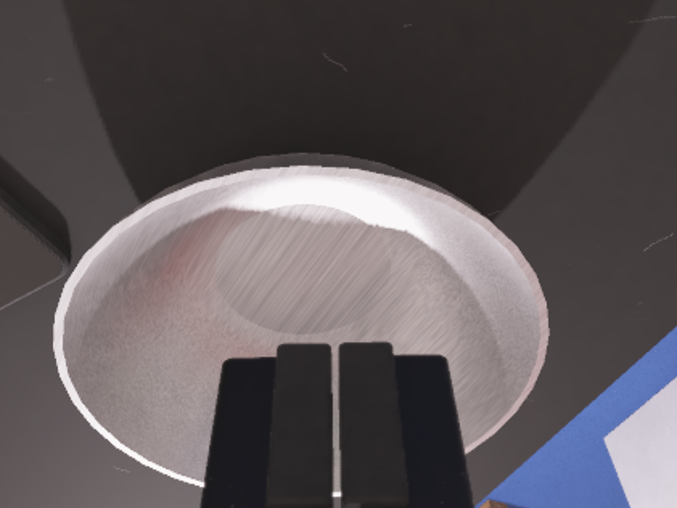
[request] In the actual world, the bowl at (291, 288) is how far from the spot at (137, 16)? No need to be exact.
[reply] The distance is about 13 cm.
[request] Estimate the camera's range to the bowl at (291, 288). No need to be exact.
[reply] About 30 cm from the camera.
[request] How far away does the spot at (253, 94) sit from the point where this was shot? No need to be exact.
[reply] Around 25 cm.
[request] In terms of distance from the camera, by what margin does the spot at (86, 221) exceed the spot at (137, 16)? No need to be exact.
[reply] Around 5 cm, I think.
[request] how far is the spot at (174, 227) from the spot at (253, 94) in real life
No need to be exact.
[reply] About 6 cm.
